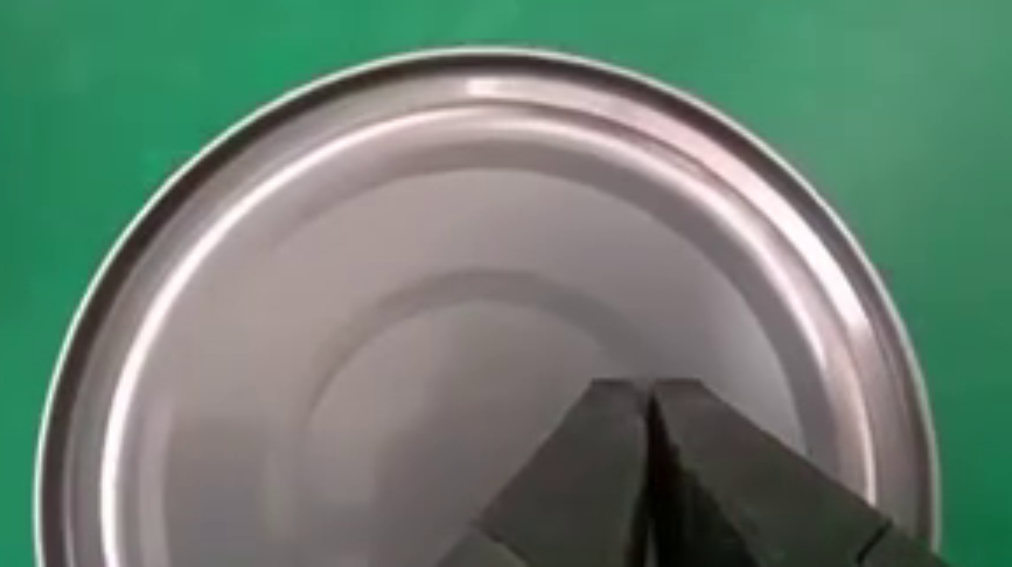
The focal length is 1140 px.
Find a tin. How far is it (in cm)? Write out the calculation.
Position in the image: (484, 225)
Opposite edges: (48, 422), (861, 258)
Size in the image = √((861 - 48)² + (422 - 258)²) = 829 px
Real size ≈ 9.6 cm
Depth = focal length × real size / size in the image = 1140 × 9.6 / 829 = 13.2 cm
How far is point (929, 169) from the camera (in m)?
0.135
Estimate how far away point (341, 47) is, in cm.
13.8
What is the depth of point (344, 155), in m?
0.130
